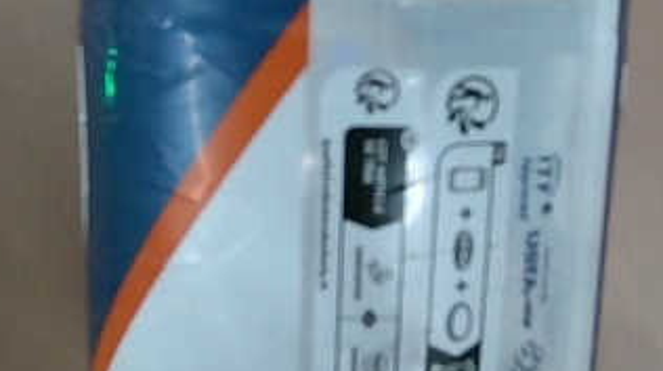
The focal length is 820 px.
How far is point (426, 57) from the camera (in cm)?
8.8
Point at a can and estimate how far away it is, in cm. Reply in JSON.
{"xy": [353, 57], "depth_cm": 8.6}
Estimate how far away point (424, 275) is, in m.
0.09
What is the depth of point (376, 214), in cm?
8.8
